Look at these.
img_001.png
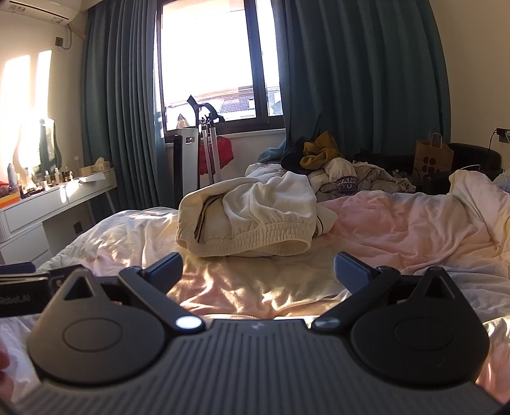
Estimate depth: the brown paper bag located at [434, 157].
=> Along the camera's viewing axis, the brown paper bag located at [434, 157] is 4.2 feet out.
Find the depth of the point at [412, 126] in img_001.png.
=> The distance between the lens and the point at [412, 126] in img_001.png is 4.9 feet.
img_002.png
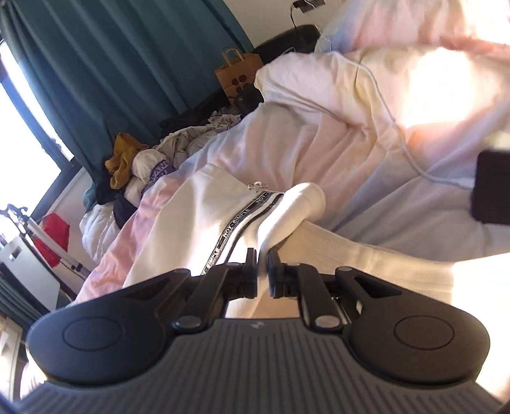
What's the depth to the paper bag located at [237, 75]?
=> The paper bag located at [237, 75] has a depth from the camera of 4.2 feet.
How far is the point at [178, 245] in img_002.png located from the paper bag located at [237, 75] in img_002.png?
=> Between the point at [178, 245] in img_002.png and the paper bag located at [237, 75] in img_002.png, the distance is 4.2 feet.
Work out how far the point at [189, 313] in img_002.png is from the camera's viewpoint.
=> The point at [189, 313] in img_002.png lies at roughly 0.2 feet from the camera.
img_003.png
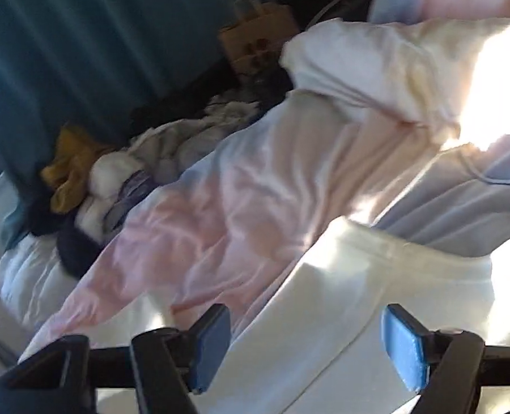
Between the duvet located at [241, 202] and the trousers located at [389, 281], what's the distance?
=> The duvet located at [241, 202] and the trousers located at [389, 281] sit about 0.8 feet from each other.
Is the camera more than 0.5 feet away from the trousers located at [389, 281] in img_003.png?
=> Yes.
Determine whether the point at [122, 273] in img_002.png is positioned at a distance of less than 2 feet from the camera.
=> Yes.
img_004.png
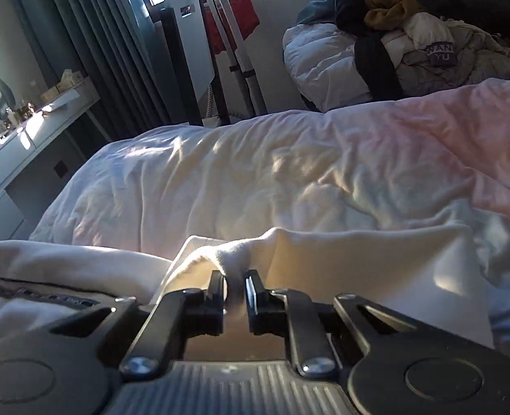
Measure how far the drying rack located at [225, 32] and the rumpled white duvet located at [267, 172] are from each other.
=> A string stretched from the drying rack located at [225, 32] to the rumpled white duvet located at [267, 172] would measure 3.4 feet.
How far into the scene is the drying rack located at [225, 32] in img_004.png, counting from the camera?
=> The camera is separated from the drying rack located at [225, 32] in img_004.png by 3.8 feet.
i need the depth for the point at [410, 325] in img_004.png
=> The point at [410, 325] in img_004.png sits 0.2 feet from the camera.
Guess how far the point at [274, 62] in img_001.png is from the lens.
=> The distance from the camera to the point at [274, 62] in img_001.png comes out to 5.6 feet.
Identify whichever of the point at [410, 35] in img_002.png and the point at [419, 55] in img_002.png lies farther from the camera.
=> Comparing the point at [410, 35] in img_002.png with the point at [419, 55] in img_002.png, the object at greater depth is the point at [410, 35] in img_002.png.
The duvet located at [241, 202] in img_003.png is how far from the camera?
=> The duvet located at [241, 202] in img_003.png lies at roughly 1.7 feet from the camera.
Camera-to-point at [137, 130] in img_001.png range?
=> From the lens, the point at [137, 130] in img_001.png is about 5.6 feet away.
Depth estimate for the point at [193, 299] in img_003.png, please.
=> Relative to the camera, the point at [193, 299] in img_003.png sits at a depth of 1.5 feet.
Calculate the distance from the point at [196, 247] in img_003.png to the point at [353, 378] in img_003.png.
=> A string stretched from the point at [196, 247] in img_003.png to the point at [353, 378] in img_003.png would measure 0.9 feet.
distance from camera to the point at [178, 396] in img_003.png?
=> The point at [178, 396] in img_003.png lies at roughly 0.2 feet from the camera.
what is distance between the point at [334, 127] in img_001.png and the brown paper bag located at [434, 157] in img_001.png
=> A string stretched from the point at [334, 127] in img_001.png to the brown paper bag located at [434, 157] in img_001.png would measure 2.5 feet.
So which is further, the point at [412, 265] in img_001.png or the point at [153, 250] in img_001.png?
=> Between the point at [412, 265] in img_001.png and the point at [153, 250] in img_001.png, the greater distance from the camera belongs to the point at [153, 250] in img_001.png.
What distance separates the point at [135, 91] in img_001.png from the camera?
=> The point at [135, 91] in img_001.png has a depth from the camera of 5.4 feet.
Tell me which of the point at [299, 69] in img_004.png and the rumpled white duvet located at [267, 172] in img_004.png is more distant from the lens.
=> Comparing the point at [299, 69] in img_004.png with the rumpled white duvet located at [267, 172] in img_004.png, the object at greater depth is the point at [299, 69] in img_004.png.
